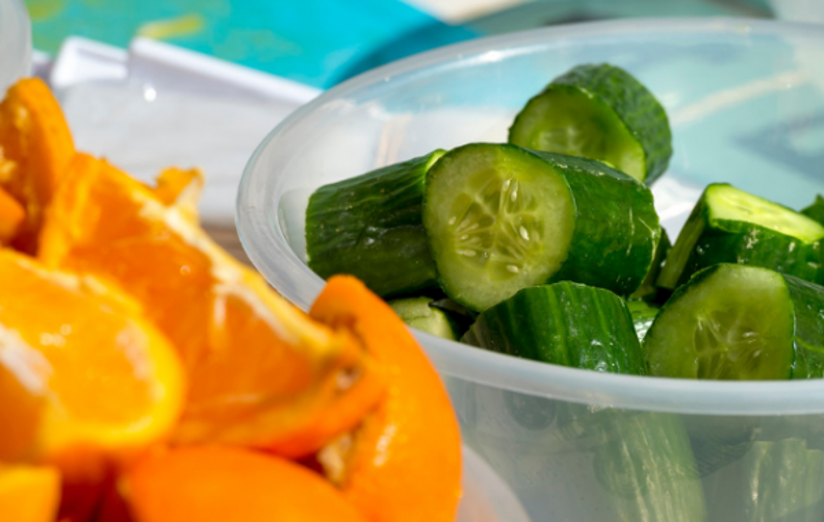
Tell me if the sliced orange at pixel (213,319) is nearer to the camera than 30 centimeters.
Yes
please estimate depth for the cucumber slice at pixel (533,223)
Measure in centimetres.
Maybe 29.8 centimeters.
Figure out whether the spot at (702,432) or the spot at (456,275) is nearer the camera.
The spot at (702,432) is closer to the camera.
What's the distance to the spot at (168,405) from the camera position (centimetres)?
Roughly 18.4 centimeters from the viewpoint.
